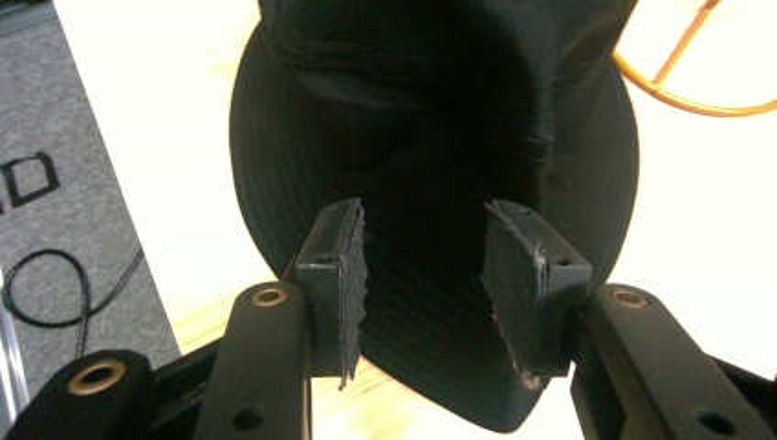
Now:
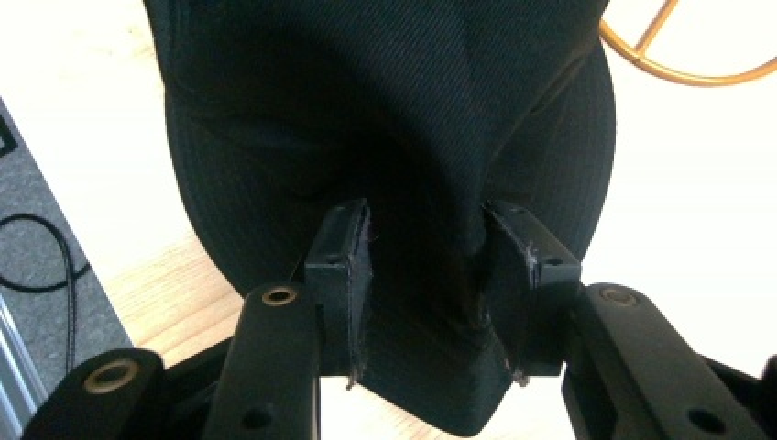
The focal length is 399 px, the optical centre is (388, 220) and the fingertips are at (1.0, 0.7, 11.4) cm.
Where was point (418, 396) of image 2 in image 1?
[455, 394]
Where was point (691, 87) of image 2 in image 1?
[707, 116]
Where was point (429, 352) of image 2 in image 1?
[463, 353]
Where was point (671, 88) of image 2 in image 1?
[688, 118]
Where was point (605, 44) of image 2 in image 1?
[624, 79]
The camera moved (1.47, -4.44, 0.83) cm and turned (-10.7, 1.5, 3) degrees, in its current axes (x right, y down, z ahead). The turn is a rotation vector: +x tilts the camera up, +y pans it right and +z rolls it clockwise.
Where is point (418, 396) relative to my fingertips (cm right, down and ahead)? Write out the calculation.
Match in image 1: (455, 394)
Lens distortion: small
With the camera's turn undone = (455, 394) rotated by (10.7, -1.5, -3) degrees = (447, 307)
Parallax in y = 307 - 396 = -89 px
Pixels from centre = 307 - 220 = 87 px
Depth = (focal length · move down - pixels from centre · move ahead) / parallax = (399 · (-4.44) - 87 · 0.83) / (-89) = (-1771.56 - 72.21) / (-89) = -1843.77 / (-89) = 20.7 cm
Right of the camera = (x - centre x) · depth / focal length = (418 - 388) · 20.7 / 399 = 1.6 cm
Down from the camera = (y - centre y) · depth / focal length = (396 - 220) · 20.7 / 399 = 9.1 cm
Offset = (right, down, depth) - fingertips = (1.6, 9.1, 20.7) - (1.0, 0.7, 11.4) = (0.6, 8.4, 9.3) cm
Between the fingers? no
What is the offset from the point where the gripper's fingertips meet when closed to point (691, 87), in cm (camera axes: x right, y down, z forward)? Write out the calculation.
Match in image 1: (707, 116)
Lens distortion: small
With the camera's turn undone = (707, 116) rotated by (10.7, -1.5, -3) degrees = (705, 17)
Parallax in y = 17 - 87 = -70 px
Pixels from centre = 17 - 220 = -203 px
Depth = (focal length · move down - pixels from centre · move ahead) / parallax = (399 · (-4.44) - (-203) · 0.83) / (-70) = (-1771.56 - (-168.49)) / (-70) = -1603.07 / (-70) = 22.9 cm
Right of the camera ≈ 17.6 cm
Down from the camera ≈ -7.7 cm
Offset = (right, down, depth) - fingertips = (17.6, -7.7, 22.9) - (1.0, 0.7, 11.4) = (16.6, -8.4, 11.5) cm
Between the fingers? no
